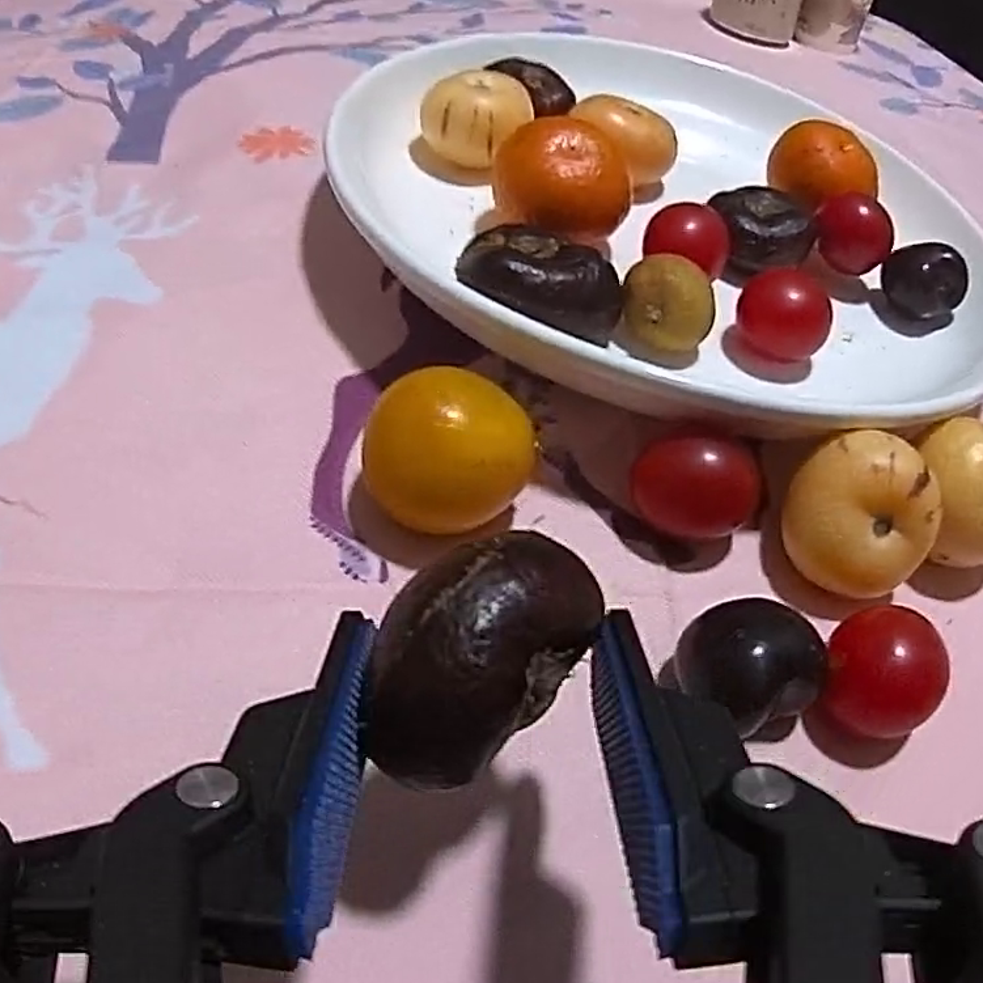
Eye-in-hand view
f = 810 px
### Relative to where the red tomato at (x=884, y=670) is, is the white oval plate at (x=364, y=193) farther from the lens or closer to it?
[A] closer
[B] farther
B

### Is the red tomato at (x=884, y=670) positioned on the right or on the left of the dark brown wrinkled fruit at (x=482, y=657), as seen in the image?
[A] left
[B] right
B

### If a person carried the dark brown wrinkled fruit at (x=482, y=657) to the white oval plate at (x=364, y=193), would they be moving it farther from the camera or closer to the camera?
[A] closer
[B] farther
B

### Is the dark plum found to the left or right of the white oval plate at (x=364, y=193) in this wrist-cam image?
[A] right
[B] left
A

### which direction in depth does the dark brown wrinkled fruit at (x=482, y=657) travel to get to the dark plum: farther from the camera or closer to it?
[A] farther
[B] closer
A

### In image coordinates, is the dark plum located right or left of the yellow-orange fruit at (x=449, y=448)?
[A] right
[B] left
A

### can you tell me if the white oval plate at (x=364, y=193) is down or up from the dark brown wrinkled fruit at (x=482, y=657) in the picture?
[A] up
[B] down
A

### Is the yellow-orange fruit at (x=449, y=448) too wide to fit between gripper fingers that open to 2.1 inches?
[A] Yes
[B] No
B

